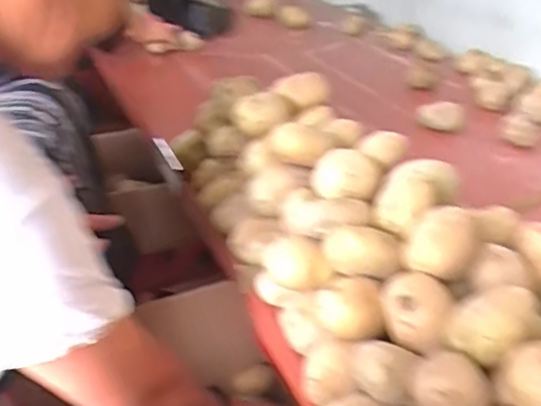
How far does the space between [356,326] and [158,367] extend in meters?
0.20

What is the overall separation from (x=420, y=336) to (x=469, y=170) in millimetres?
424

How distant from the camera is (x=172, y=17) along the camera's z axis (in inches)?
19.93

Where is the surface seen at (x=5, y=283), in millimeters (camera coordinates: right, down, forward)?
(-192, 58, 404)

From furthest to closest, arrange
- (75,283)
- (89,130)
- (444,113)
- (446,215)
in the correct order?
(89,130)
(444,113)
(446,215)
(75,283)

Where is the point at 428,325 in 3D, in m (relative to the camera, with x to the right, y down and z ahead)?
(0.117, 0.090, 0.413)

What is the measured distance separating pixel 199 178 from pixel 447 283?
34.1cm

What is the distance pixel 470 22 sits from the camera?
125.2 cm

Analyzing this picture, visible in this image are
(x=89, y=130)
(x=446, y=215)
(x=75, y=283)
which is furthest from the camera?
(x=89, y=130)

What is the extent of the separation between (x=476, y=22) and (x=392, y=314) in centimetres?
102.9

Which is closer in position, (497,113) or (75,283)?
(75,283)

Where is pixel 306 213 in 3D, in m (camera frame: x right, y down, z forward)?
(0.034, 0.010, 0.527)

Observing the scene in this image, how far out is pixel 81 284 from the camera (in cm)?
40.6

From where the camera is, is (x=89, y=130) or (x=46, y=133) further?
(x=89, y=130)

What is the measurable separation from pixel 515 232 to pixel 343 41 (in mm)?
996

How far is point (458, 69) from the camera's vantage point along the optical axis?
119.2cm

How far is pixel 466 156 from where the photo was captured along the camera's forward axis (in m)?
0.82

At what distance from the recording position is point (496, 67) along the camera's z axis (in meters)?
1.20

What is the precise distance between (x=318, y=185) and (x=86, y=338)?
0.821 feet

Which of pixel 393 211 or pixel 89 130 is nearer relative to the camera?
pixel 393 211

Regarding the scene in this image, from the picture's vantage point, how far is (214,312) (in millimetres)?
841

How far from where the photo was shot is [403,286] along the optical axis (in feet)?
1.41

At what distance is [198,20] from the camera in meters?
0.53
